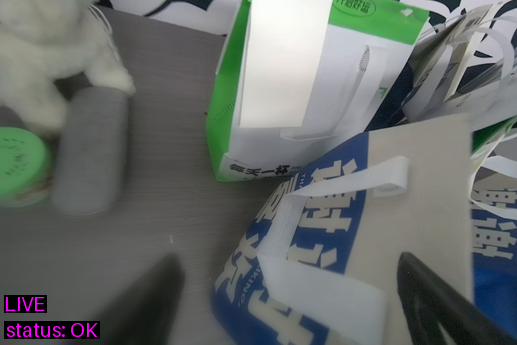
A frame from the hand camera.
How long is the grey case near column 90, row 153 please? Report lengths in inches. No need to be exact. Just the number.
6
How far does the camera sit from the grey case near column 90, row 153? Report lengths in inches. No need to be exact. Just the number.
10
